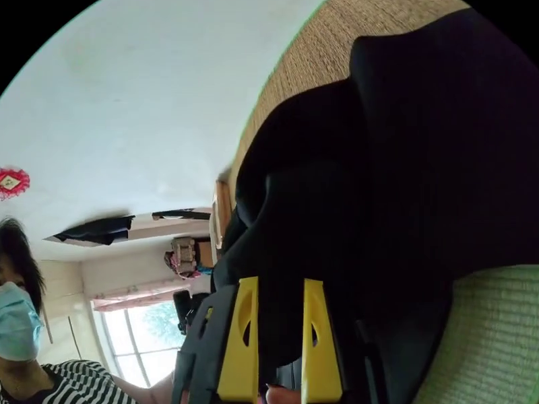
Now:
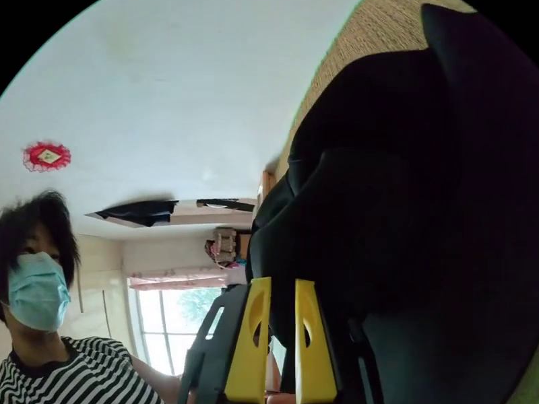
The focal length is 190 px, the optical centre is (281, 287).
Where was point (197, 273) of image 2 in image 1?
[160, 287]
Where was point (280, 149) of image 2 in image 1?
[231, 159]
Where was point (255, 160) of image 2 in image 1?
[209, 170]
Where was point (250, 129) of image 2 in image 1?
[202, 142]
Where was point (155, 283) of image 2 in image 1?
[119, 302]
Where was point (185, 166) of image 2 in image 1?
[140, 182]
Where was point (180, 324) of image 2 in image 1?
[149, 341]
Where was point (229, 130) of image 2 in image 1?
[181, 145]
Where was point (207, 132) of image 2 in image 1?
[161, 148]
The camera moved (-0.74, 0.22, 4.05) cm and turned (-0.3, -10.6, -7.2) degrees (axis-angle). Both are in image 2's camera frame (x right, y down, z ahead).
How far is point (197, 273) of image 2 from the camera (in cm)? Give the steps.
In image 1: (160, 287)
Lens distortion: too large to triangulate
Depth ≈ 301.7 cm
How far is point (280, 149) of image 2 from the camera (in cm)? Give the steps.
In image 1: (231, 159)
Lens distortion: too large to triangulate
Depth ≈ 61.0 cm
